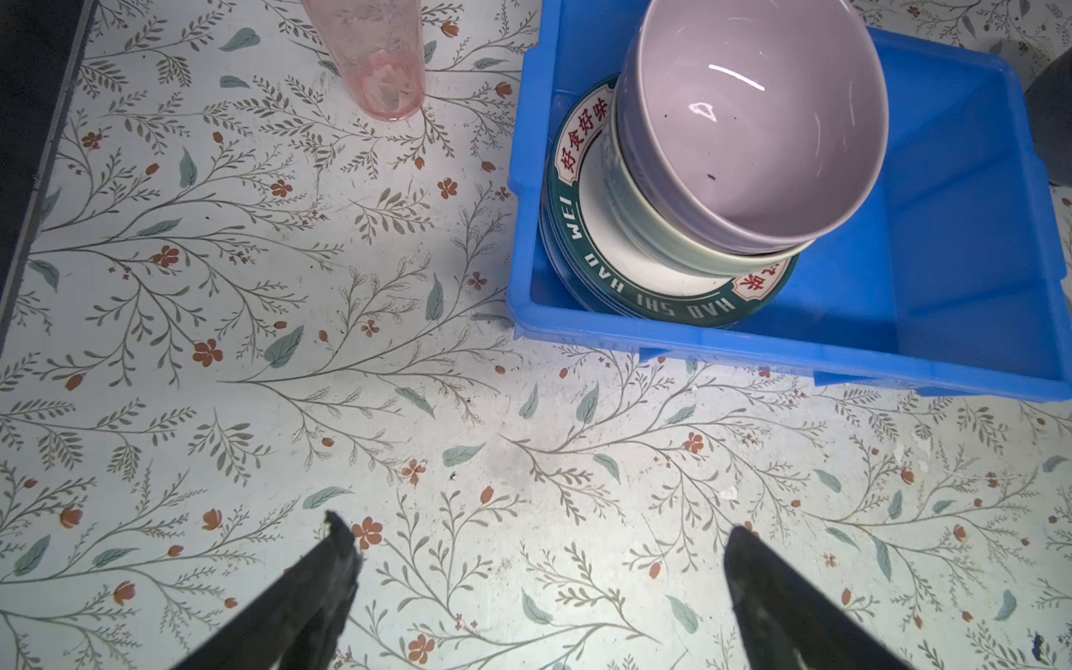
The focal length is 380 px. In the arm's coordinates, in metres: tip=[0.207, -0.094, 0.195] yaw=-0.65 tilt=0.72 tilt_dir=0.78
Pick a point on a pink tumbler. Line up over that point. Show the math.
Pink tumbler: at (370, 31)
Going straight down, the gripper lands at: (501, 475)
Offset right in the picture ~ -0.090 m
Offset up in the picture ~ 0.259 m
Picture right, in the arm's axes = (cos(yaw), sin(yaw)) = (cos(-0.65), sin(-0.65)) = (0.796, -0.605)
Picture up, in the arm's axes = (-sin(yaw), cos(yaw)) = (0.605, 0.796)
Move = offset right * picture right + offset up * picture up = -0.090 * (0.796, -0.605) + 0.259 * (0.605, 0.796) = (0.085, 0.261) m
Goal = tip + move = (0.207, -0.094) + (0.085, 0.261) = (0.292, 0.167) m
Distance to move = sqrt(0.085**2 + 0.261**2) = 0.274 m
Lined up before moving (within 0.02 m)? 0.274 >= 0.02, so no
